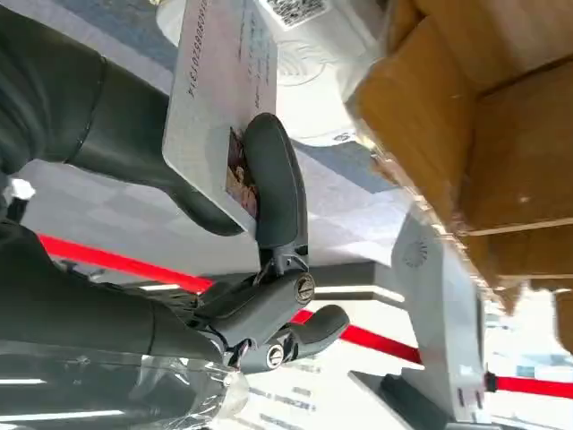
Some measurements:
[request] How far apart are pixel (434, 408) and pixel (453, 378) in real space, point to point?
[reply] 0.099 m
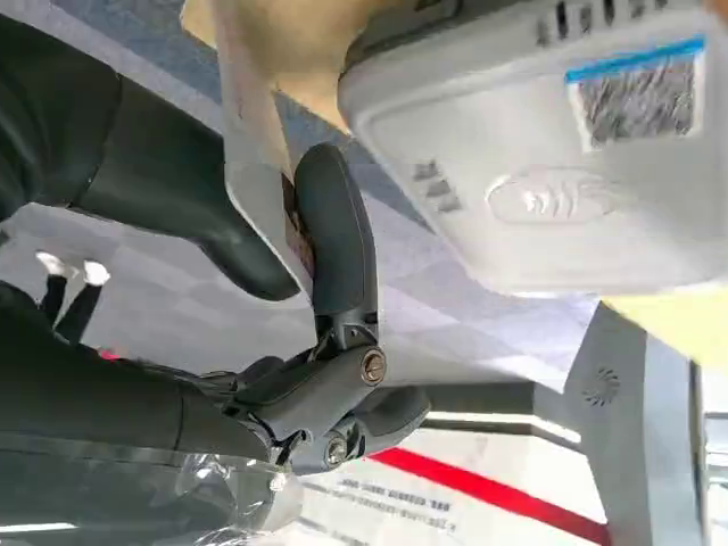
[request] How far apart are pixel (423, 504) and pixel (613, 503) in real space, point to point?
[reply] 2.582 m
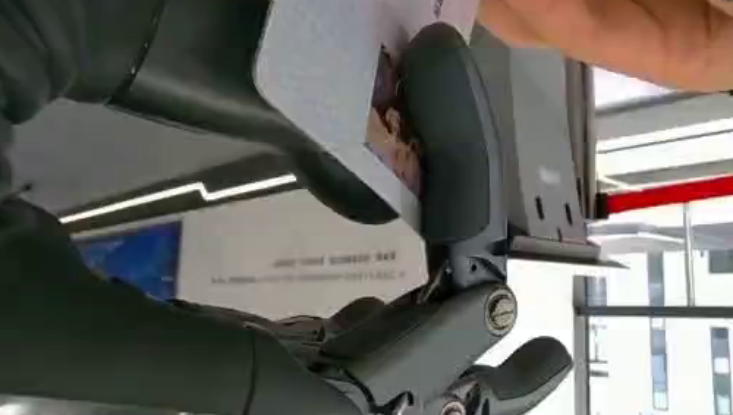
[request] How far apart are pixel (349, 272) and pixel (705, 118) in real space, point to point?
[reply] 2.247 m
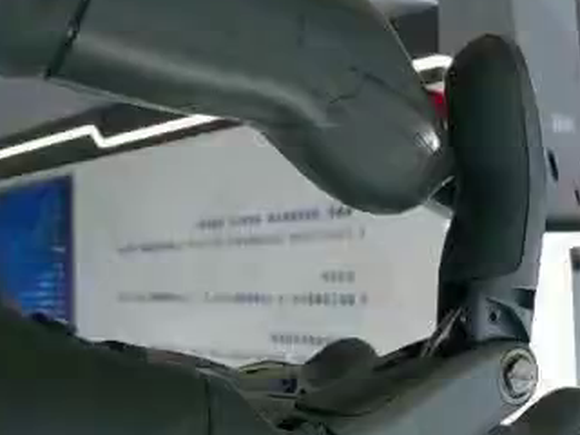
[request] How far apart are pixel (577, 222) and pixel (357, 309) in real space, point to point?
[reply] 2.454 m
